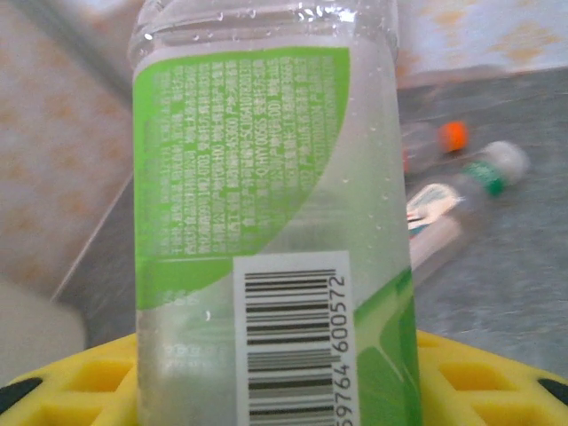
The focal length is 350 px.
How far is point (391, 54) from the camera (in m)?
0.06
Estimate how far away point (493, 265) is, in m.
0.31
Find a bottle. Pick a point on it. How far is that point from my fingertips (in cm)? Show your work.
Where the fingertips would meet: pixel (288, 340), depth ≈ 9.3 cm
Bottle: pixel (275, 306), depth ≈ 5.1 cm
Forward = object depth − fingertip depth = 5.1 − 9.3 = -4.2 cm
Right of the fingertips ≈ -0.2 cm
Down from the fingertips ≈ -2.1 cm
Straight-line distance = √(forward² + right² + down²) = √((-4.2)² + (-0.2)² + (-2.1)²) = 4.7 cm
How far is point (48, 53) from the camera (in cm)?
63.5
